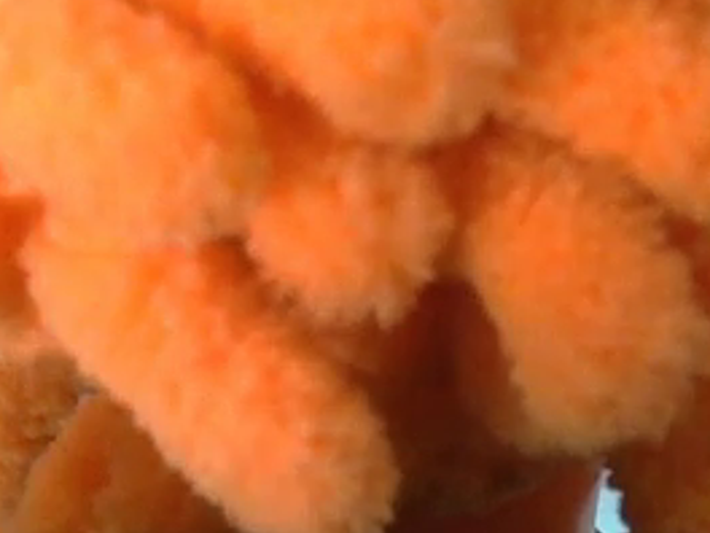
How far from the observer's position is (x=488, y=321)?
6.1 cm

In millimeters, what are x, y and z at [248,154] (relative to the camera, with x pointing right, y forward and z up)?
(-5, 55, 6)

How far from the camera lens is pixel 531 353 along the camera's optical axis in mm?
57

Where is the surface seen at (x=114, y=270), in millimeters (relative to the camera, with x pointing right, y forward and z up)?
(-13, 58, 0)

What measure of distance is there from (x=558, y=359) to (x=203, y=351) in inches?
0.74

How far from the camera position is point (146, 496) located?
0.211ft

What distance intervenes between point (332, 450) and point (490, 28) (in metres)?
0.023

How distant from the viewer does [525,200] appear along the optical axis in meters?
0.057

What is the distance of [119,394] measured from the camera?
0.059m

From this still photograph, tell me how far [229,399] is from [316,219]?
0.010m

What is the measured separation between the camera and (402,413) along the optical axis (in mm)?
64

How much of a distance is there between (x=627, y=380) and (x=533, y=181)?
0.012 metres

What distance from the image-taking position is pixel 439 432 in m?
0.065

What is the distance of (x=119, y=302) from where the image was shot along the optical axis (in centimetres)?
5.8

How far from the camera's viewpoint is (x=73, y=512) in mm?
67

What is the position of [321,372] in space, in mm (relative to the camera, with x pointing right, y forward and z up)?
(-2, 57, -6)

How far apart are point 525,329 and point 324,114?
0.61 inches
